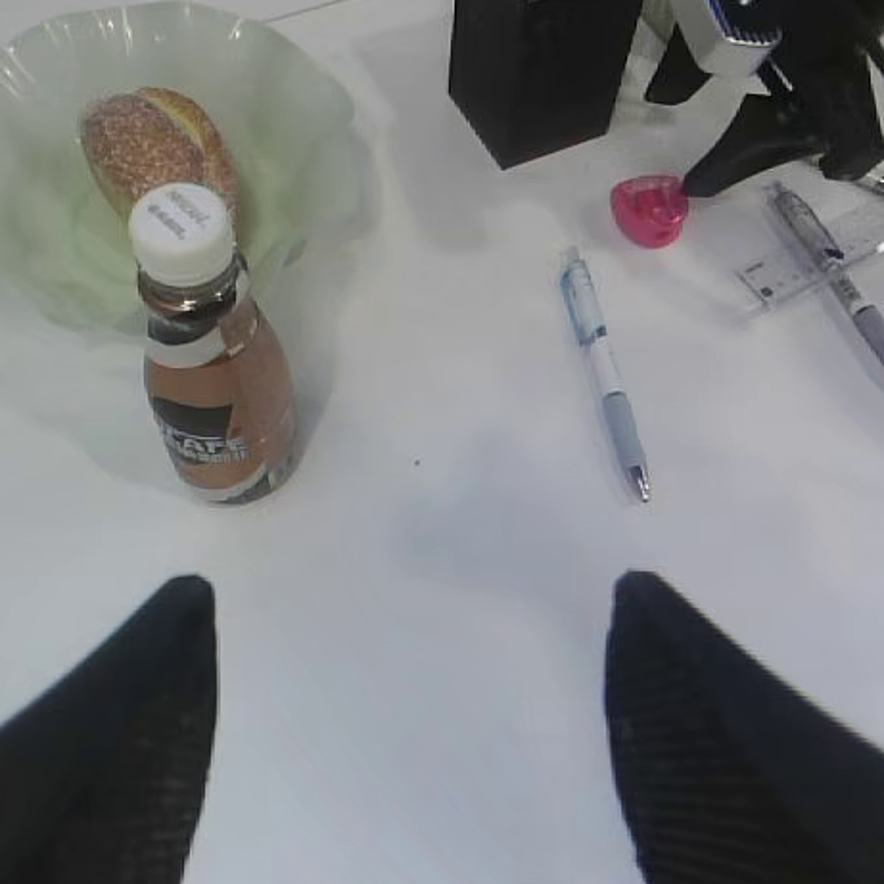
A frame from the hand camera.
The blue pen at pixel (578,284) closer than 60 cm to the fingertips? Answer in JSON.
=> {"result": true}
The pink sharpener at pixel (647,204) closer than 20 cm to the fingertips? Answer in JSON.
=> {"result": false}
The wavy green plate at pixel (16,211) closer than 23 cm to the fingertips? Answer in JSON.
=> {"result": false}
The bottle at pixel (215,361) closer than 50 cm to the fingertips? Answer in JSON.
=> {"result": true}
